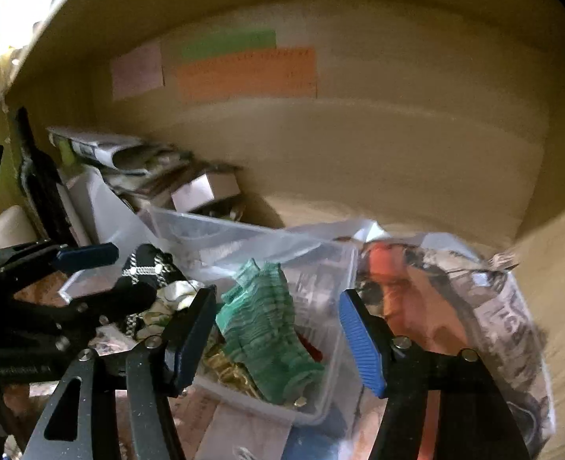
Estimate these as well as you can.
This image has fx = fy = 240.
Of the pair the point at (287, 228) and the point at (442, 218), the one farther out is the point at (287, 228).
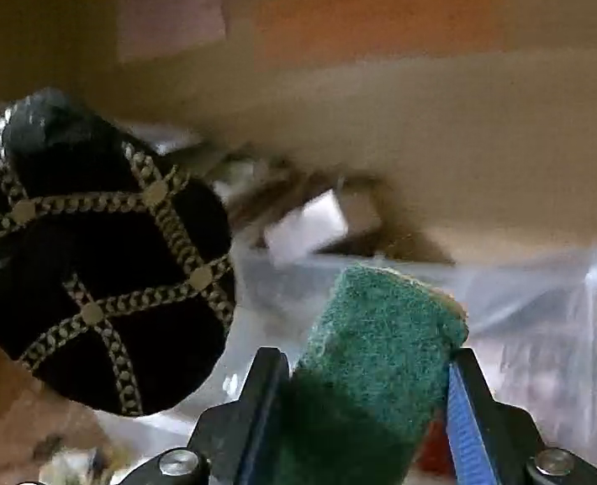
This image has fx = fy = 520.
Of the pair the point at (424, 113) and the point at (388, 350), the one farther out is the point at (424, 113).
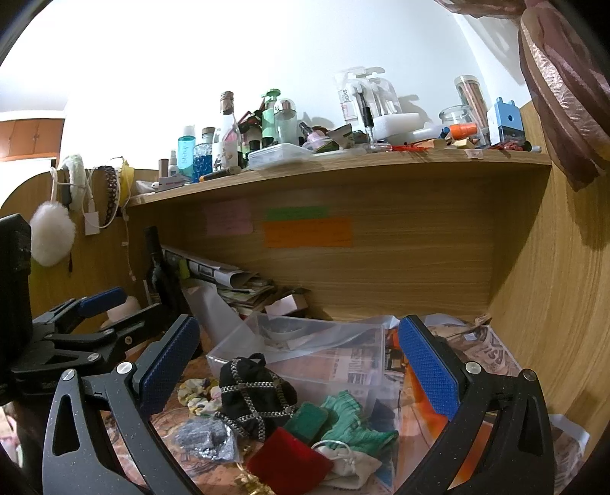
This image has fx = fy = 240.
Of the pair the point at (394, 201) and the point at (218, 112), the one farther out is the point at (218, 112).
